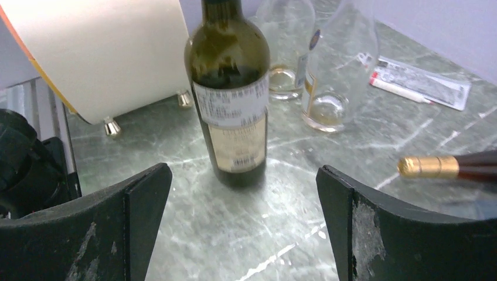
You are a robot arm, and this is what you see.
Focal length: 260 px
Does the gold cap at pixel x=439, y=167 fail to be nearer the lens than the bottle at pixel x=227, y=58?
Yes.
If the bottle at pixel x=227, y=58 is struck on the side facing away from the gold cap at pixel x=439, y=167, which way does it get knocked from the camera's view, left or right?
Right.
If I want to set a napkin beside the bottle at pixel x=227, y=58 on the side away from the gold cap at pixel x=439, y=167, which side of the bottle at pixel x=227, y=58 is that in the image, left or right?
Left.
